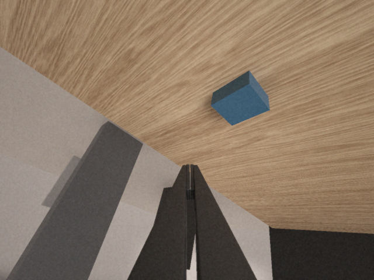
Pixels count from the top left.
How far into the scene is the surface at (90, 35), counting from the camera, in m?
0.165m
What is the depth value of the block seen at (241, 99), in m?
0.167m
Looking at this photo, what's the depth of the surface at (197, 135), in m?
0.261m
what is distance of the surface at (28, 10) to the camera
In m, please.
0.156m
